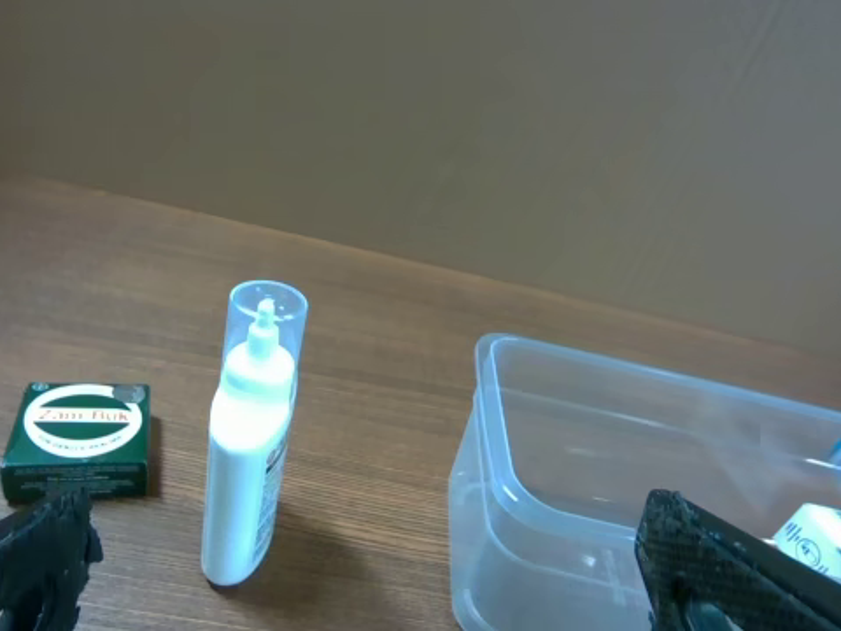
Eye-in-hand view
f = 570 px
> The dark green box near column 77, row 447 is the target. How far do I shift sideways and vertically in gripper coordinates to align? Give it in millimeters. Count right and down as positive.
-141, 106
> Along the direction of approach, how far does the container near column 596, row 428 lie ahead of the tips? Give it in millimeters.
196
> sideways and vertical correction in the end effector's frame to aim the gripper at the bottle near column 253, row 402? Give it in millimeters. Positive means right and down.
-42, 49
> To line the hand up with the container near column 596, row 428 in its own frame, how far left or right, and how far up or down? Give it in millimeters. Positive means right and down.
132, 130
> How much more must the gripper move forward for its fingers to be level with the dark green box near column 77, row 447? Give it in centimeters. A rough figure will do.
15
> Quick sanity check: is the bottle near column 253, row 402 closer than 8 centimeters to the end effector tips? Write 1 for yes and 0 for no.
0
